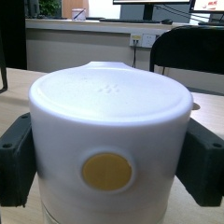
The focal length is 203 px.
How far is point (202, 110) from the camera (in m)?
0.367
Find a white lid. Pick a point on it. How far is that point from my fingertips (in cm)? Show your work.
Where the fingertips would meet: pixel (100, 122), depth ≈ 11.2 cm
White lid: pixel (110, 121), depth ≈ 5.7 cm
Ahead = object depth − fingertip depth = 5.7 − 11.2 = -5.5 cm
Right of the fingertips ≈ -0.1 cm
Down from the fingertips ≈ -0.4 cm
Straight-line distance = √(ahead² + right² + down²) = √((-5.5)² + (-0.1)² + (-0.4)²) = 5.5 cm
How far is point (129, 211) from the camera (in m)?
0.070
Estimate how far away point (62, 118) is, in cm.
6.0
